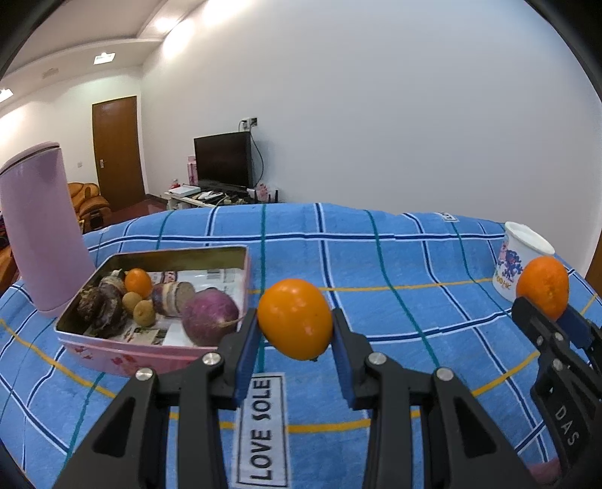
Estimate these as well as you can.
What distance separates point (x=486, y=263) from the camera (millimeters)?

291 mm

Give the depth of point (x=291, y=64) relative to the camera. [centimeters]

116.3 cm

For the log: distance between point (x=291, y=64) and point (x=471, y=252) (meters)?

1.602 m

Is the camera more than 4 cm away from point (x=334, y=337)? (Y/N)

Y

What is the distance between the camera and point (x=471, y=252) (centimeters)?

29.7 cm

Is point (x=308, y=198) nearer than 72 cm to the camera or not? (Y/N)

N

